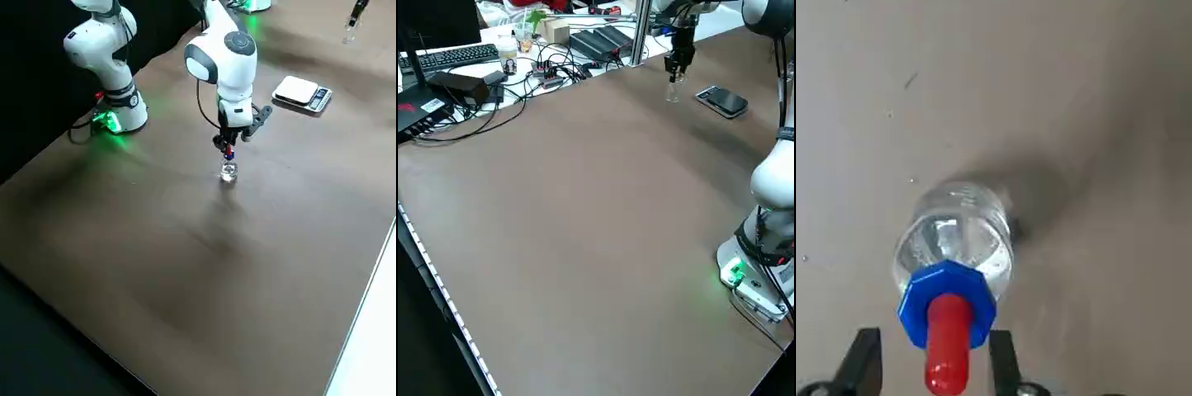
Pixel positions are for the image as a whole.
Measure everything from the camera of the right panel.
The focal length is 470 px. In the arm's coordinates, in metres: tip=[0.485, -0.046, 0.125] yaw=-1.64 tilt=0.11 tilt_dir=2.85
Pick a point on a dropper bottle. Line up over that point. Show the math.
Dropper bottle: at (950, 265)
Spot straight below the gripper: (936, 351)
Offset right in the image: about 0.004 m
Offset up in the image: about 0.021 m
Image right, in the arm's axes = (cos(yaw), sin(yaw)) = (cos(-1.64), sin(-1.64)) = (-0.069, -0.998)
Image up, in the arm's axes = (-sin(yaw), cos(yaw)) = (0.998, -0.069)
Move = offset right * image right + offset up * image up = 0.004 * (-0.069, -0.998) + 0.021 * (0.998, -0.069) = (0.021, -0.005) m
Goal = tip + move = (0.485, -0.046) + (0.021, -0.005) = (0.506, -0.051) m
Distance to move = sqrt(0.021^2 + (-0.005)^2) = 0.022 m
Lined up before moving (within 0.02 m)? 0.022 >= 0.02, so no
